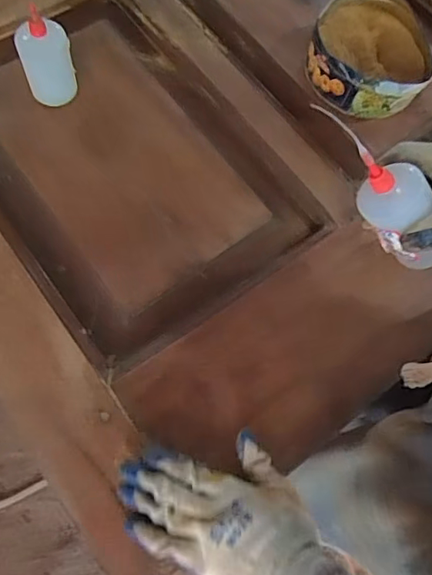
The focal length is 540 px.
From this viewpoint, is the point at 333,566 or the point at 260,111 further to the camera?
the point at 260,111

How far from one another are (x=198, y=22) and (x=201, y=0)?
0.037 meters

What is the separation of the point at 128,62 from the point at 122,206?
212 millimetres

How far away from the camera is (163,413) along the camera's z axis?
0.514 metres

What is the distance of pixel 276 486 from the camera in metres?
0.468

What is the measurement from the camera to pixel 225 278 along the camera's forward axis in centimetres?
57.9

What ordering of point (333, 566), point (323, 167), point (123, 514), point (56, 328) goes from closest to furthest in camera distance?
point (333, 566) < point (123, 514) < point (56, 328) < point (323, 167)

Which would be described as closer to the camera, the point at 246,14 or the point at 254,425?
the point at 254,425

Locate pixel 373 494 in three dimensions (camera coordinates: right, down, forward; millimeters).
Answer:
(148, 194, 519)

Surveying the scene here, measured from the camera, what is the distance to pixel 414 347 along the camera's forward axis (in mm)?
561

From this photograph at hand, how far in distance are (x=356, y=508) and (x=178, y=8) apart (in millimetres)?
641

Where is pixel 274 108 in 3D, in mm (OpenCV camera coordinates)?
(72, -221, 663)

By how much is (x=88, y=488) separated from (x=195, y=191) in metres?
0.325

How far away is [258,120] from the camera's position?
65.7 centimetres

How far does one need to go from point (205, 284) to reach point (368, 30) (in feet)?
1.282

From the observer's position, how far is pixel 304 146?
64.1 cm

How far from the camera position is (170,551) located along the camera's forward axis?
18.05 inches

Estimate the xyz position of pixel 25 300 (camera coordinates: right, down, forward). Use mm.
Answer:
(-193, 13, 547)

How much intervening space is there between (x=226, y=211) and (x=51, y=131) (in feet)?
0.734

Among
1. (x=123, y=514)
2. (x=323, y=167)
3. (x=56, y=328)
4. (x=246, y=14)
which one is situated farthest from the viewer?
(x=246, y=14)

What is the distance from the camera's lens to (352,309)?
1.881 ft

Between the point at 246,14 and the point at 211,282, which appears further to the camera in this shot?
the point at 246,14

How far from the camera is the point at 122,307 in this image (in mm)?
565
